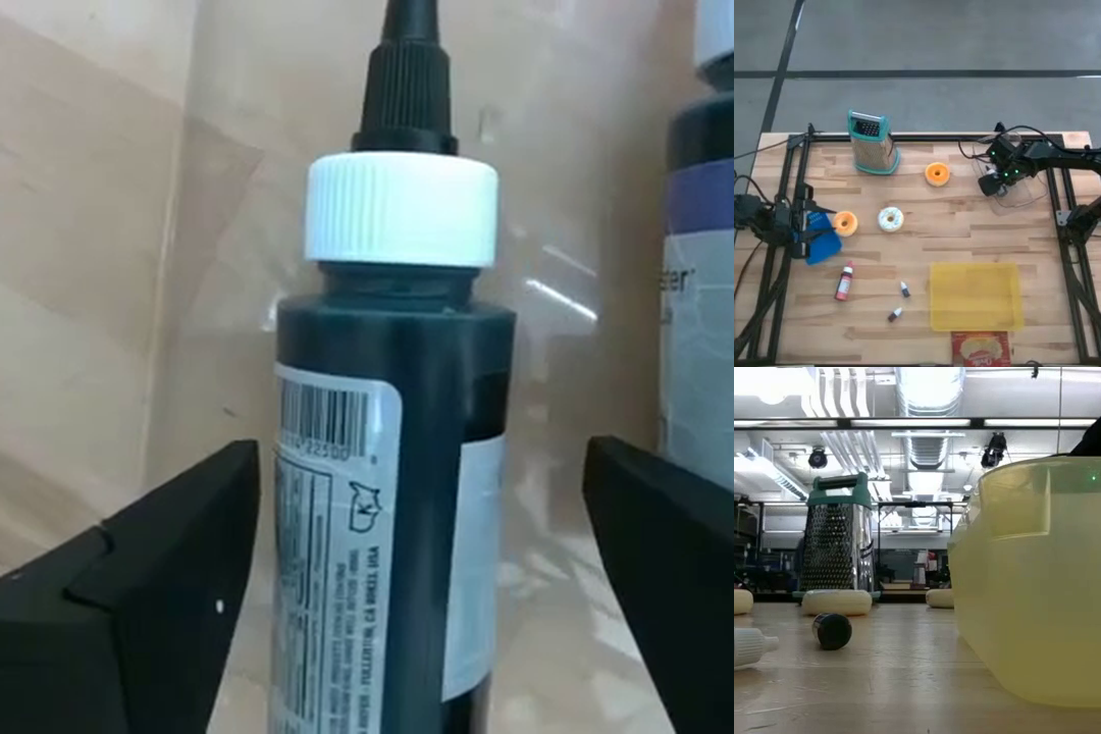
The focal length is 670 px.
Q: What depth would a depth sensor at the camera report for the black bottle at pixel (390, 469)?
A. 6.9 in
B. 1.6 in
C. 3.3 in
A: C.
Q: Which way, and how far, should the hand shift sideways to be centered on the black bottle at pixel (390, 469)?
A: 0.3 in to the left
